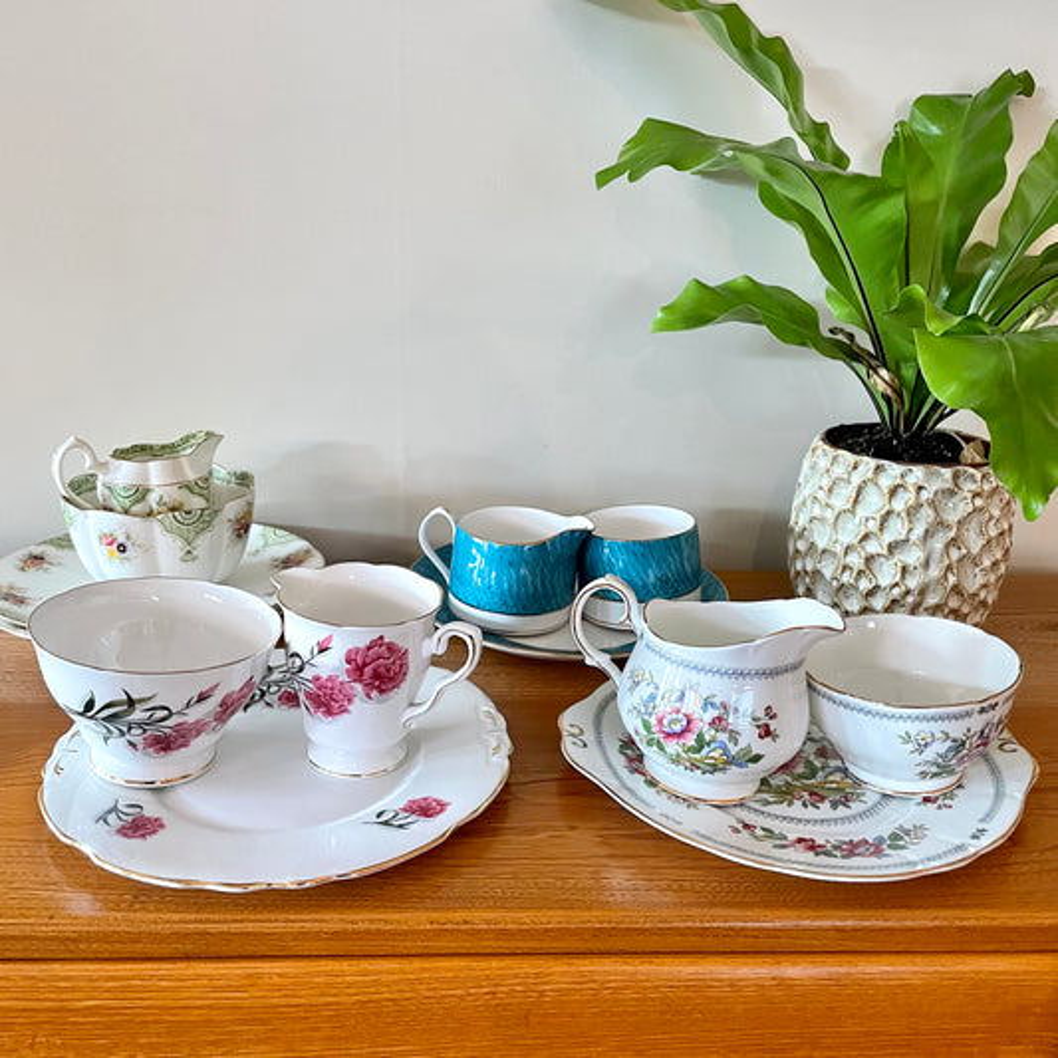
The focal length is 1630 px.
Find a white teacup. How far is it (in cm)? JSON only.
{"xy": [153, 669], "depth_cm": 81.9}
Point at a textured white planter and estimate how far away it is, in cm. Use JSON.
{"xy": [898, 534], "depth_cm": 90.1}
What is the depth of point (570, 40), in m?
0.95
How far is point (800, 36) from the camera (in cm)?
96.3
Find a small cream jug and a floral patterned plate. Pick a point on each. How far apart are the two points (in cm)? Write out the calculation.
Small cream jug: pixel (711, 685), depth ≈ 77.5 cm
Floral patterned plate: pixel (812, 806), depth ≈ 79.3 cm
Gap across the image ≈ 7.9 cm
Depth gap = 79.3 - 77.5 = 1.8 cm
Total distance = sqrt(gap across the image^2 + depth gap^2) = sqrt(7.9^2 + 1.8^2) = 8.1 cm
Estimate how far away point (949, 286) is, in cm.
94.0
